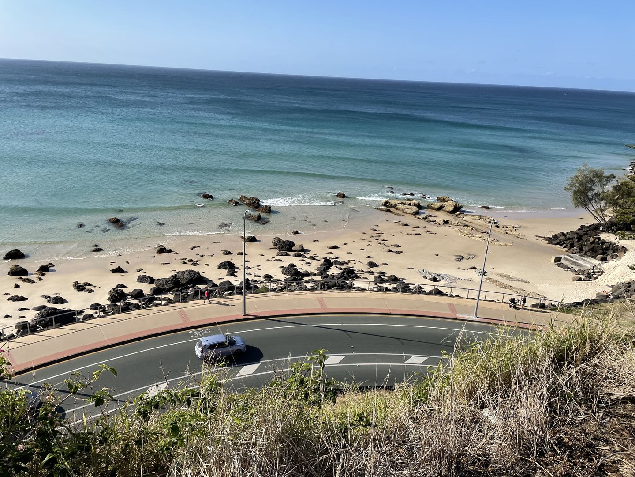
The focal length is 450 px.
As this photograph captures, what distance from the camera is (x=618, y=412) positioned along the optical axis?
27.3 ft

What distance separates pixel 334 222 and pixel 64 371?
1573 inches

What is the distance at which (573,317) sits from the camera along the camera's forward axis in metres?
10.9

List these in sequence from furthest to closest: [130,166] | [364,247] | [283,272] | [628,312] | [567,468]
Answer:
[130,166] > [364,247] > [283,272] > [628,312] > [567,468]

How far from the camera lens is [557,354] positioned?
9930 mm

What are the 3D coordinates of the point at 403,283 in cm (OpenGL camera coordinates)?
(670, -353, -3534)

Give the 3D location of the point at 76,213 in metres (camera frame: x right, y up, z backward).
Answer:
(-29.18, 3.07, -54.66)

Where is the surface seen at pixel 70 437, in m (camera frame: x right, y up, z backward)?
(-5.15, -4.13, -9.41)

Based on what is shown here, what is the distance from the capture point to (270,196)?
67.2 metres

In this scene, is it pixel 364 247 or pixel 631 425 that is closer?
pixel 631 425

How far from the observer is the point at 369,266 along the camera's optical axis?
42375mm

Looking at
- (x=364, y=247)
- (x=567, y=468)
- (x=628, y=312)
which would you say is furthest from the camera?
(x=364, y=247)

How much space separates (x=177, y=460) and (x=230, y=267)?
3383cm

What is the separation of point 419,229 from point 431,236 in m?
2.96

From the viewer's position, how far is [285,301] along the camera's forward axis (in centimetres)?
3034

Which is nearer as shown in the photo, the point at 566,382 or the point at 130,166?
the point at 566,382

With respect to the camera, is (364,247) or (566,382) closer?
(566,382)

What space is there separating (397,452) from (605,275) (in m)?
40.7

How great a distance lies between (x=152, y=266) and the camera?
41500mm

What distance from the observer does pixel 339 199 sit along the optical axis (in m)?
67.7

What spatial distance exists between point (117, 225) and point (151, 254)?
10.6 meters

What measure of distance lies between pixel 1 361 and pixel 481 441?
26.2ft

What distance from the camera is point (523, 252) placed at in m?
48.5
